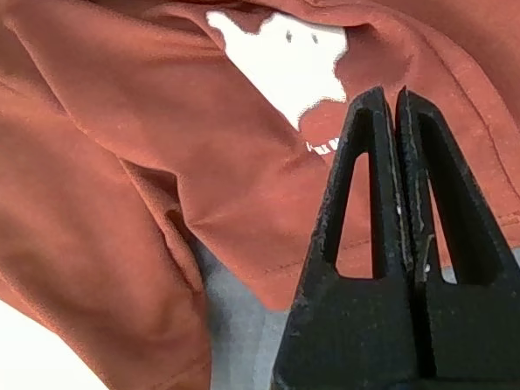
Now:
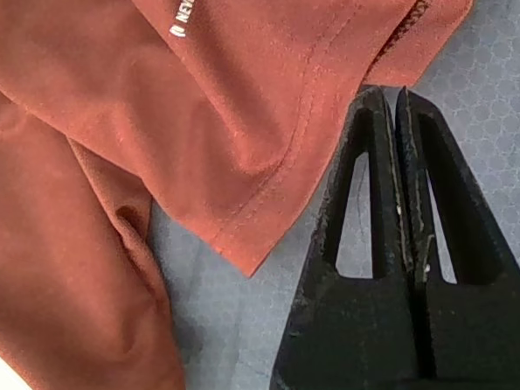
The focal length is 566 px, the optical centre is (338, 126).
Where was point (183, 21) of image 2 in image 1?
moved
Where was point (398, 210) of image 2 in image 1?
on the gripper
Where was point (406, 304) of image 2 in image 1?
on the gripper
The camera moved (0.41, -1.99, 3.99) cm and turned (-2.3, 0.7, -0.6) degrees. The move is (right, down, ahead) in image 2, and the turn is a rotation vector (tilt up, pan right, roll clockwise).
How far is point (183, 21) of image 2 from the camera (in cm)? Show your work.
Match in image 1: it moved, so can't triangulate
Depth by eye ≈ 24.6 cm
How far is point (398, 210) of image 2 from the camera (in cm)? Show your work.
Match in image 1: it moves with the camera, so can't triangulate
Depth by eye ≈ 9.8 cm
